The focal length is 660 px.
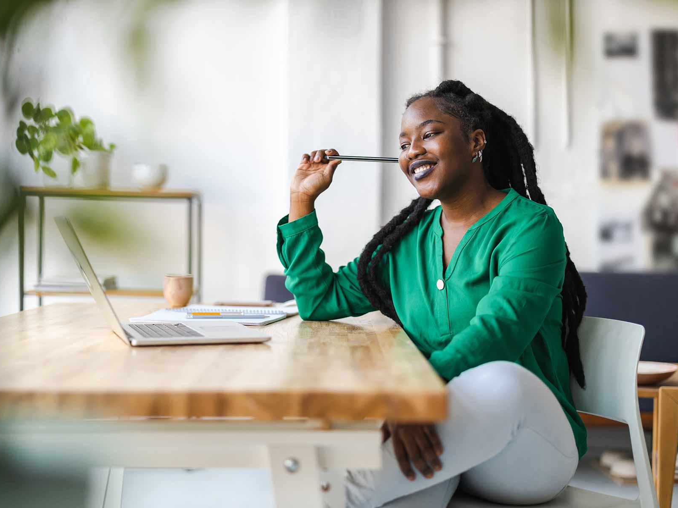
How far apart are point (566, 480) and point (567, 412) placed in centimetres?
17

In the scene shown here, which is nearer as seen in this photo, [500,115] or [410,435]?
[410,435]

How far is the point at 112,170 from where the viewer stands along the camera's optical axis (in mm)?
2835

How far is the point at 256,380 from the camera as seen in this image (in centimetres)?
66

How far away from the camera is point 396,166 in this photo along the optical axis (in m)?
3.08

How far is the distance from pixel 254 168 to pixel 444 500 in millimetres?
2297

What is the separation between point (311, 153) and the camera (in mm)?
1391

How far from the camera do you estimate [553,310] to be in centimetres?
123

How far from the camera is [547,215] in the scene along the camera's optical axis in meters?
1.22

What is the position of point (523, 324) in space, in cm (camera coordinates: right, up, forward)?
(30, -11, 106)

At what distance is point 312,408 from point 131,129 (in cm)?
40

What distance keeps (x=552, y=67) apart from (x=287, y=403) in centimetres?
274

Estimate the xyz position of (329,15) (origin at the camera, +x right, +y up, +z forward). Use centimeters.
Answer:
(-4, 107, 297)

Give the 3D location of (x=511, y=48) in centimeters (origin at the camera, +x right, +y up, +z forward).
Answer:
(79, 94, 301)

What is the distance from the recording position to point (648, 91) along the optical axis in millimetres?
2929

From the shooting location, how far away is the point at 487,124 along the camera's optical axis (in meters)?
1.39

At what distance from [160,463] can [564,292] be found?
0.90 m

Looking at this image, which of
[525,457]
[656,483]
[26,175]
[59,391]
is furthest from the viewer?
[656,483]

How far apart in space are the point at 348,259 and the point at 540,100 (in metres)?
1.14

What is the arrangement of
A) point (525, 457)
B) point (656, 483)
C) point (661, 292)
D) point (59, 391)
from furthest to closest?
1. point (661, 292)
2. point (656, 483)
3. point (525, 457)
4. point (59, 391)

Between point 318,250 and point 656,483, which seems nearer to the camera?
point 318,250

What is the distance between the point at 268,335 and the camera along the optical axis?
101 cm

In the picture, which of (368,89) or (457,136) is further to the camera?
(368,89)
